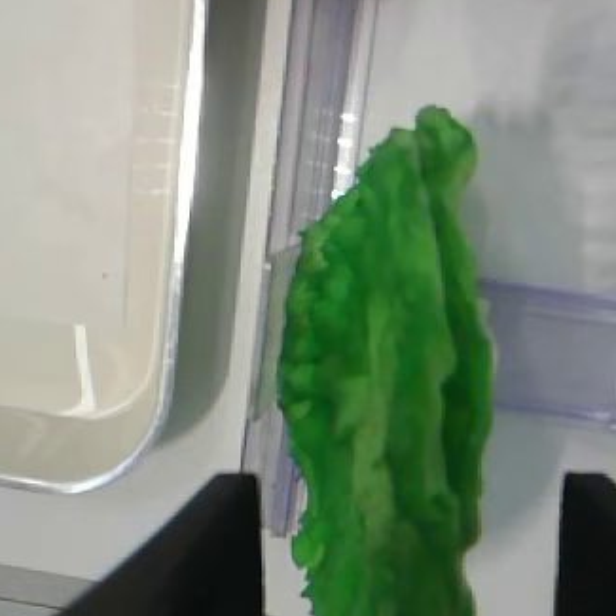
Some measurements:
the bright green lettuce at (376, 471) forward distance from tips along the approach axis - 4 cm
